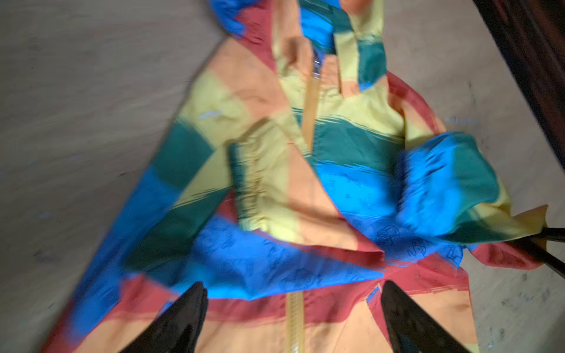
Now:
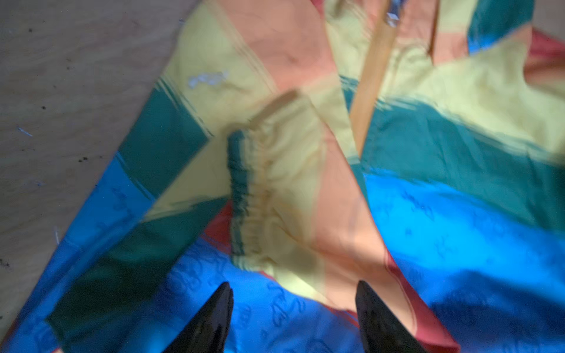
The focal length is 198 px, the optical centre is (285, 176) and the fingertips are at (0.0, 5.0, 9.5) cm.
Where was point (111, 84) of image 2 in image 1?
[143, 122]
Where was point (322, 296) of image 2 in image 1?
[301, 238]
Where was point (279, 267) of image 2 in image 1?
[271, 221]
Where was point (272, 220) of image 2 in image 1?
[263, 195]
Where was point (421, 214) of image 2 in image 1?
[352, 183]
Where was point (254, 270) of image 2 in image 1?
[254, 229]
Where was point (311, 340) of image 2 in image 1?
[297, 270]
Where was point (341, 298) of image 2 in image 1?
[313, 237]
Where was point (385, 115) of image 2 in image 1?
[322, 128]
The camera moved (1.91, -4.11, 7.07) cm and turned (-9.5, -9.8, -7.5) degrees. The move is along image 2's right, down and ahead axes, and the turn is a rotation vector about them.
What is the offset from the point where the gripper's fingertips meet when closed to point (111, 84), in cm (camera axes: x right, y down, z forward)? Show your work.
Same point in image 1: (143, 122)
Lens distortion: small
Without the rotation = (143, 122) rotated by (9.5, 9.8, 7.5) degrees = (192, 76)
Disparity in x = 192 − 111 = 81 px
Pixels from centre = 192 − 285 = -93 px
Depth = (focal length × move right − pixels from centre × move ahead) / disparity = (198 × 1.91 − (-93) × 7.07) / 81 = (378.18 − (-657.51)) / 81 = 1035.69 / 81 = 12.8 cm
Right of the camera ≈ -11.3 cm
Down from the camera ≈ -5.6 cm
From the fingertips = (right, down, depth) − fingertips = (-11.3, -5.6, 12.8) − (0.0, 5.0, 9.5) = (-11.3, -10.6, 3.3) cm
Would the fingertips close on that exact spot? no
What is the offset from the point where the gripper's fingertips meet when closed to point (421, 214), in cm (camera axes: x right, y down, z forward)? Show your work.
Same point in image 1: (352, 183)
Lens distortion: small
Without the rotation = (352, 183) rotated by (9.5, 9.8, 7.5) degrees = (393, 161)
Disparity in y = 161 − 214 = -53 px
Pixels from centre = 161 − 176 = -15 px
Depth = (focal length × move down − pixels from centre × move ahead) / disparity = (198 × (-4.11) − (-15) × 7.07) / (-53) = (-813.78 − (-106.05)) / (-53) = -707.73 / (-53) = 13.4 cm
Right of the camera ≈ 9.2 cm
Down from the camera ≈ 2.4 cm
From the fingertips = (right, down, depth) − fingertips = (9.2, 2.4, 13.4) − (0.0, 5.0, 9.5) = (9.2, -2.6, 3.9) cm
Would the fingertips close on that exact spot? no
